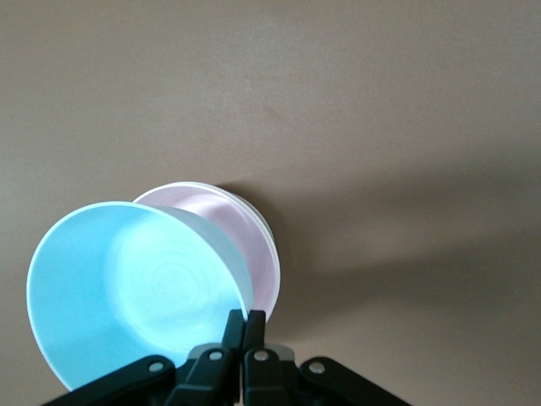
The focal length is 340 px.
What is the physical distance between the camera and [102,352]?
18.2cm

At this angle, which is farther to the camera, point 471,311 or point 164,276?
point 471,311

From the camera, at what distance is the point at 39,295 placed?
0.550ft

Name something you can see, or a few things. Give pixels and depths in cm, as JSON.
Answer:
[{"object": "blue bowl", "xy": [138, 294], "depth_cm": 19.8}, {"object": "pink bowl", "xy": [238, 231], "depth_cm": 25.8}]

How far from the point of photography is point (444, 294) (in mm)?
243

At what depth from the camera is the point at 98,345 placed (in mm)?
183

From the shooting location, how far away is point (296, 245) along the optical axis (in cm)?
25.9

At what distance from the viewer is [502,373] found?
243 mm

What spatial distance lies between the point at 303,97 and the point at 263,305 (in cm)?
15.7

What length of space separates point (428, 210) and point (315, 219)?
0.260 ft

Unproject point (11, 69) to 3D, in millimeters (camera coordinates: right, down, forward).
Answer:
(-216, -111, 283)

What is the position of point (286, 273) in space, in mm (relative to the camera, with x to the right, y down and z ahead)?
(12, 55, 264)

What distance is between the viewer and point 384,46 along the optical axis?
0.226m

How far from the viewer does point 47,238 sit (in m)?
0.163

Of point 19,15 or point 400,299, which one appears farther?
point 19,15

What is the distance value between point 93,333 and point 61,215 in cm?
15.3

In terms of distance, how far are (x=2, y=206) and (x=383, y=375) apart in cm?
36.1

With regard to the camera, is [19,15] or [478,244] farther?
[19,15]
